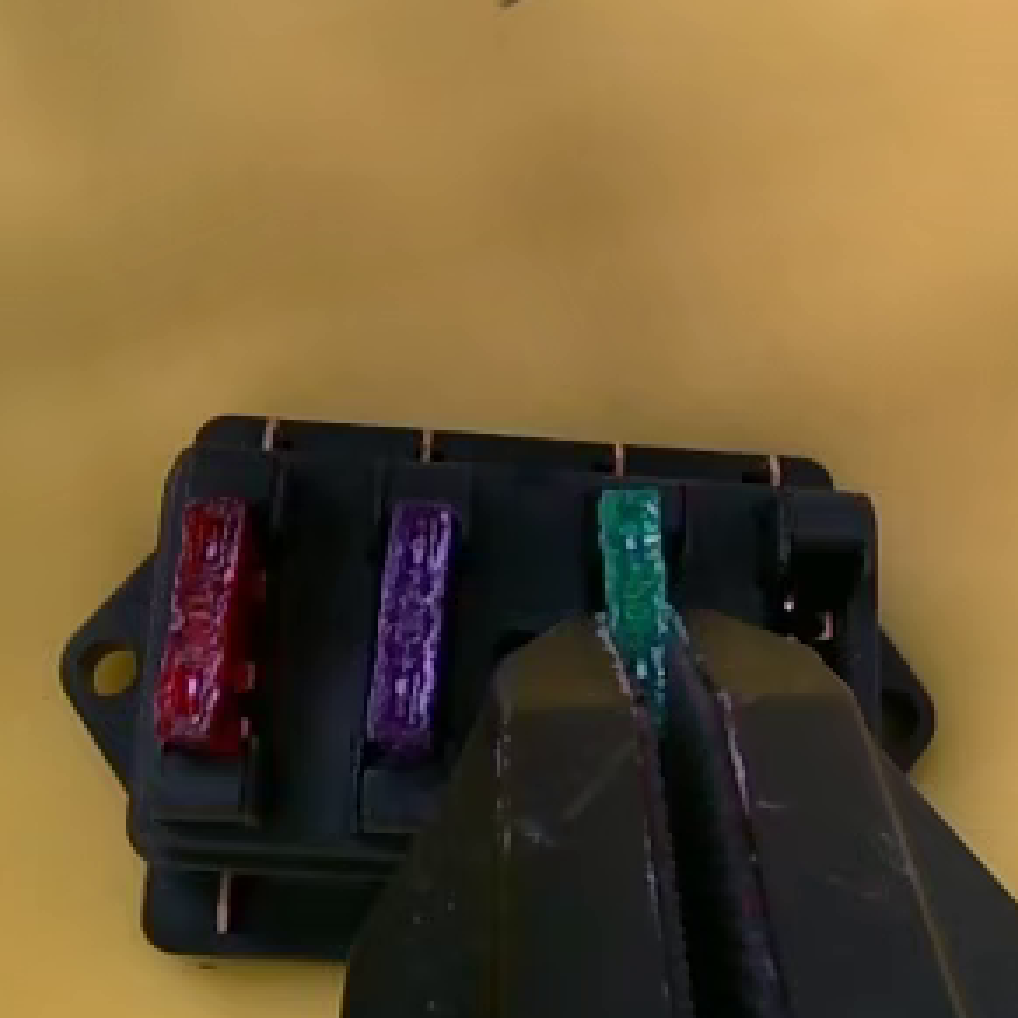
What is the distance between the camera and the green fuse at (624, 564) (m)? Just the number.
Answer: 0.107
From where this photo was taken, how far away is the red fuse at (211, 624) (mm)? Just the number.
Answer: 113
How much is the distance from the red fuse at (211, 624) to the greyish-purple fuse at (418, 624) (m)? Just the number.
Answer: 0.017
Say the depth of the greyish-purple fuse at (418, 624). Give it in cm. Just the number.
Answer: 11.6
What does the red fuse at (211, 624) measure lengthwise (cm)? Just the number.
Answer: 2.2
